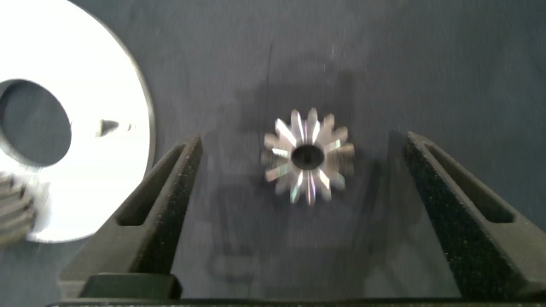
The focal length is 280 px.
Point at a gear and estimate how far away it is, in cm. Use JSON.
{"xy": [325, 153], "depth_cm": 12.5}
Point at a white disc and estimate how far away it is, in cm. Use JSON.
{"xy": [63, 54], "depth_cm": 14.3}
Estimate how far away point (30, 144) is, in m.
0.161
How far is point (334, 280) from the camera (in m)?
0.165
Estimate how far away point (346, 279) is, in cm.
16.4
